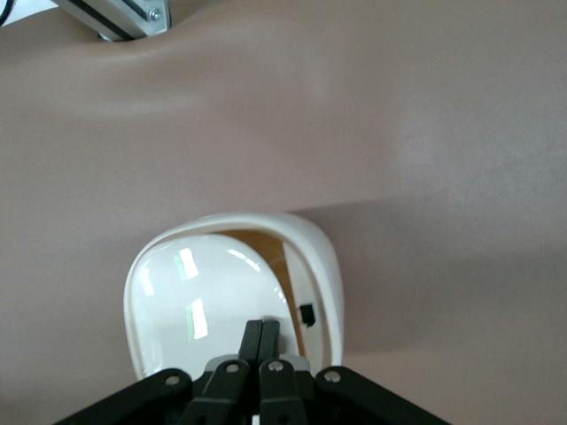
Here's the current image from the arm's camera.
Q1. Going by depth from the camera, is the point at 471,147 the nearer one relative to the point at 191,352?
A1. No

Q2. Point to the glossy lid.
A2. 199,305

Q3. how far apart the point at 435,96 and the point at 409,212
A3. 106 mm

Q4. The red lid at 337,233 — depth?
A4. No red lid visible

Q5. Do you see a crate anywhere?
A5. No

